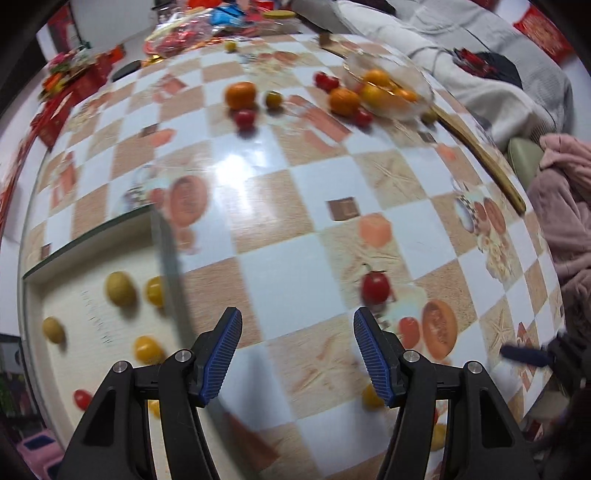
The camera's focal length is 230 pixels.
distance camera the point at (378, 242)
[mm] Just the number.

180

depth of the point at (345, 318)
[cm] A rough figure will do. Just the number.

16

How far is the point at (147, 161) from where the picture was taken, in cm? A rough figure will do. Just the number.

19

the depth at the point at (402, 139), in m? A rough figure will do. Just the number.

0.22

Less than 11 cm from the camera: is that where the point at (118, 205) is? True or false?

False.

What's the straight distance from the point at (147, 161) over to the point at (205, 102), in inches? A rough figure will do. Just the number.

4

